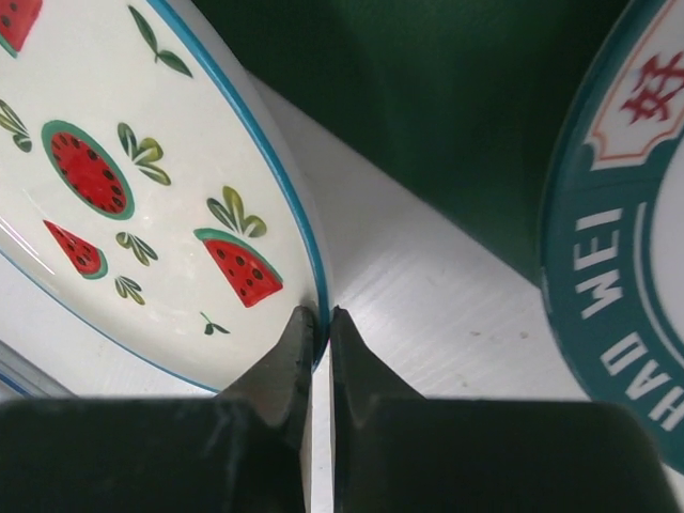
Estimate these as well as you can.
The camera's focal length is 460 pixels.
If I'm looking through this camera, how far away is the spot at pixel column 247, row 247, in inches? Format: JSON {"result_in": 6.0}
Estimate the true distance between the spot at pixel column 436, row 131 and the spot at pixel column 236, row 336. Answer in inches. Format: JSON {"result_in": 4.4}
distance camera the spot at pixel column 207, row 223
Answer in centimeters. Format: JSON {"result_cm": 15.5}
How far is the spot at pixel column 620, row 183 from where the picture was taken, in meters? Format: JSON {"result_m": 0.114}
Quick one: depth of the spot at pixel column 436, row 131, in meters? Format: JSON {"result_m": 0.137}
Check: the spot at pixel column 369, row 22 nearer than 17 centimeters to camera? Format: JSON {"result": true}
